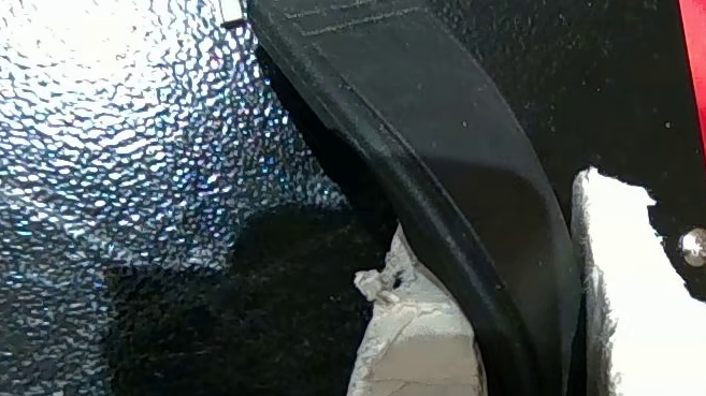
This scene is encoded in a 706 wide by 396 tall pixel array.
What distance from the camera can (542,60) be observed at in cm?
14.6

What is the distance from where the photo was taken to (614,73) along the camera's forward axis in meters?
0.148

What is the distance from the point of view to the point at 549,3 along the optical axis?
0.147 meters

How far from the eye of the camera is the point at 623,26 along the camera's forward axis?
0.149 m

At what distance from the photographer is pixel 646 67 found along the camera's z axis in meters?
0.150
